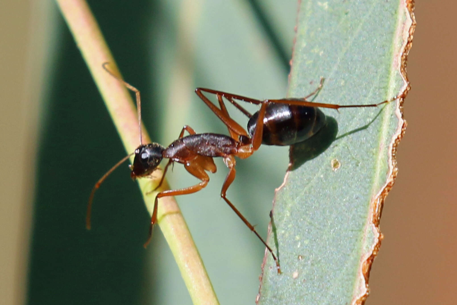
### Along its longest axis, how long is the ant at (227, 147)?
0.7 in

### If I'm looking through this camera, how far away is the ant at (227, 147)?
1.4 in

